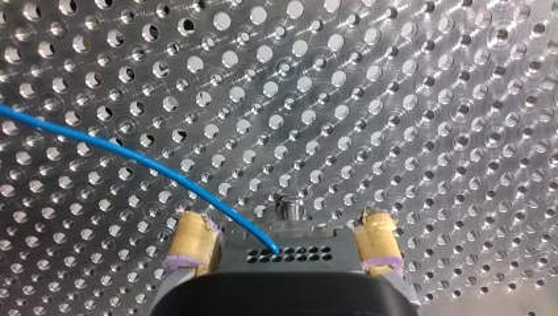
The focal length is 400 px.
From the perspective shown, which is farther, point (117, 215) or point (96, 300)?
point (96, 300)

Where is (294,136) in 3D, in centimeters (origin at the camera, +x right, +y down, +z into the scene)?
(0.8, -2.0, 24.1)

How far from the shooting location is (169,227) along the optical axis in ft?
0.877

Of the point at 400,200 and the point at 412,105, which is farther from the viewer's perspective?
the point at 400,200

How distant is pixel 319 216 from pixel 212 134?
0.088 m

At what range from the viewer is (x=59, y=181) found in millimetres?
254

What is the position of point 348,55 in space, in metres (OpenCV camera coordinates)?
(0.038, -0.063, 0.221)

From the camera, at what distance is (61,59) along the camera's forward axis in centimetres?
22.3

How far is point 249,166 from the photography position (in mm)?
249

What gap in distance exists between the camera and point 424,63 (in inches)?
8.80

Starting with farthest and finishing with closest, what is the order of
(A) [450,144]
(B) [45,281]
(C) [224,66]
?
(B) [45,281], (A) [450,144], (C) [224,66]

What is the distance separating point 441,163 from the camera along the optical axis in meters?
0.251

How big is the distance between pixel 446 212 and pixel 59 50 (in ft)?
0.842

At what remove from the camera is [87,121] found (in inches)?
9.33

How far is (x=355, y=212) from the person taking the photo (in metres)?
0.265

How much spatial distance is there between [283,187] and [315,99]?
0.061 m

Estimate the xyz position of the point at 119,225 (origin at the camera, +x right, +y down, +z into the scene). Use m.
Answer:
(-0.109, 0.038, 0.267)

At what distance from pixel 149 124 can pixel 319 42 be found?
110mm

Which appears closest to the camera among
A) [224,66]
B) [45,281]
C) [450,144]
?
[224,66]

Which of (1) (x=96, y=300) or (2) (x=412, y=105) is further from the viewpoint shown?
(1) (x=96, y=300)

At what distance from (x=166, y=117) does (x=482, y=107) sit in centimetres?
18.8

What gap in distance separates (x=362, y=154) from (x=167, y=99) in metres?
0.122

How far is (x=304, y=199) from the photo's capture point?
0.848 ft
